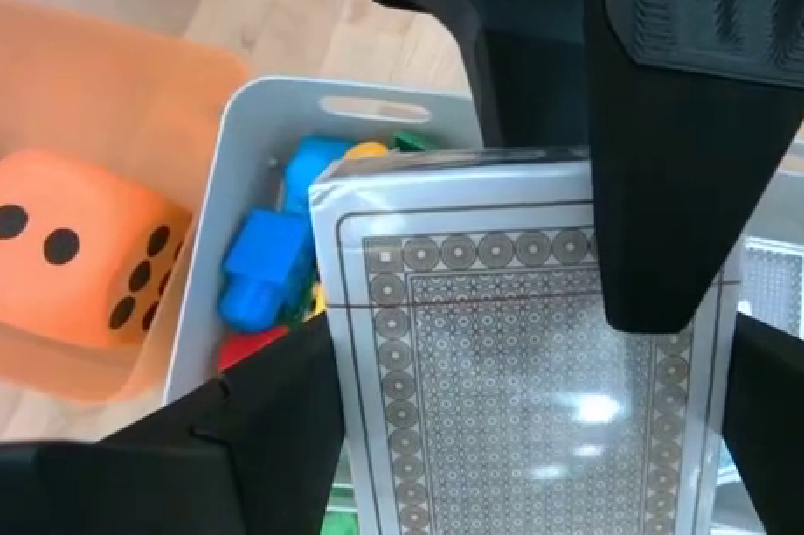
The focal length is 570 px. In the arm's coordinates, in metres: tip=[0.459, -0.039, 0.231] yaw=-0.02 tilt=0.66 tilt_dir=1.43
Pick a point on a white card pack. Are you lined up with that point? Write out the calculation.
White card pack: pixel (505, 362)
Where the gripper would land if it went straight down: (526, 325)
Gap right in the picture ≈ -0.007 m
Gap up in the picture ≈ -0.008 m
Picture right, in the arm's axes = (cos(yaw), sin(yaw)) = (cos(-0.02), sin(-0.02)) = (1.000, -0.020)
Picture up, in the arm's axes = (-sin(yaw), cos(yaw)) = (0.020, 1.000)
Move = gap right × picture right + gap up × picture up = -0.007 × (1.000, -0.020) + (-0.008) × (0.020, 1.000) = (-0.007, -0.008) m
Target = tip + move = (0.459, -0.039) + (-0.007, -0.008) = (0.452, -0.047) m
Length of the move = √((-0.007)² + (-0.008)²) = 0.011 m
Lined up (within 0.02 m)? 0.011 < 0.02, so yes
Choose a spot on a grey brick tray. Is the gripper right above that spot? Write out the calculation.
Grey brick tray: pixel (243, 151)
Where the gripper would land if it went straight down: (526, 325)
Gap right in the picture ≈ -0.114 m
Gap up in the picture ≈ 0.110 m
Picture right, in the arm's axes = (cos(yaw), sin(yaw)) = (cos(-0.02), sin(-0.02)) = (1.000, -0.020)
Picture up, in the arm's axes = (-sin(yaw), cos(yaw)) = (0.020, 1.000)
Move = gap right × picture right + gap up × picture up = -0.114 × (1.000, -0.020) + 0.110 × (0.020, 1.000) = (-0.112, 0.112) m
Target = tip + move = (0.459, -0.039) + (-0.112, 0.112) = (0.347, 0.073) m
Length of the move = √((-0.112)² + 0.112²) = 0.158 m
Lined up (within 0.02 m)? 0.158 ≥ 0.02, so no
